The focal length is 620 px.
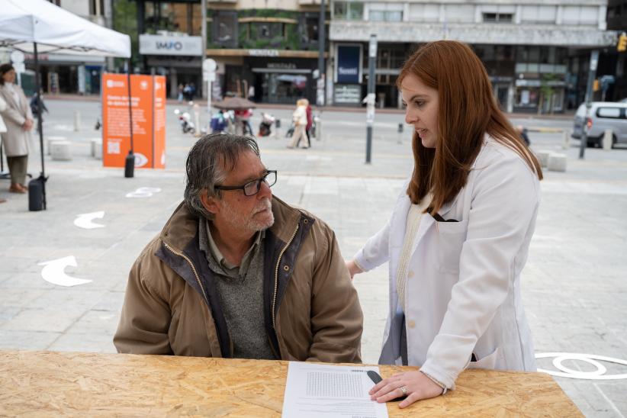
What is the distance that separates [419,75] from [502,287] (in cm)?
74

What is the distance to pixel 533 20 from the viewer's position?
4750 cm

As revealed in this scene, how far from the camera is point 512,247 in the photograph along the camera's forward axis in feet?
6.53

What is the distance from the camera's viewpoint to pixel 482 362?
2170 mm

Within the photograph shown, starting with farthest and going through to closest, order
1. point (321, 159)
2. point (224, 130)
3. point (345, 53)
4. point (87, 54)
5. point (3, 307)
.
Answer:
1. point (345, 53)
2. point (224, 130)
3. point (321, 159)
4. point (87, 54)
5. point (3, 307)

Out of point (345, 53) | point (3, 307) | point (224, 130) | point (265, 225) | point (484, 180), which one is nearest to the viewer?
point (484, 180)

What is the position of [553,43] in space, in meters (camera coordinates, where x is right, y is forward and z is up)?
(18.05, 47.03, 12.48)

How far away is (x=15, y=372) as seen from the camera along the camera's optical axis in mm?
2043

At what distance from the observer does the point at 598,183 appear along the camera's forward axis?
13188 mm

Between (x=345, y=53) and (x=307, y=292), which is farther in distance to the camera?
(x=345, y=53)

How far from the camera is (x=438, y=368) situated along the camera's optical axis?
1952 millimetres

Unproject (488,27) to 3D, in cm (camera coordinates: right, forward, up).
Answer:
(1323, 4722, 1374)

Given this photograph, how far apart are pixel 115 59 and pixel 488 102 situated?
52224 millimetres

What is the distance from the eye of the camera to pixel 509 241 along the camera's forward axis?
6.50 feet

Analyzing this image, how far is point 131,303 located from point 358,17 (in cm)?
4835

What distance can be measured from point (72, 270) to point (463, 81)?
496cm

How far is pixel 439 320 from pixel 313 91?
159 feet

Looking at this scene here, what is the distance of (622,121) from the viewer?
2295 centimetres

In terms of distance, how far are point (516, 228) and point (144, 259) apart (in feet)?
4.62

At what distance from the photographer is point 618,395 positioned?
376 cm

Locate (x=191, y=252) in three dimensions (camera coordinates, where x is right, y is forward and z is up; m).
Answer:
(-0.47, 2.39, -0.17)

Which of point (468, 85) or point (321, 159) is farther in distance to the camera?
point (321, 159)

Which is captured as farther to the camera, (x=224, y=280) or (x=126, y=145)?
(x=126, y=145)
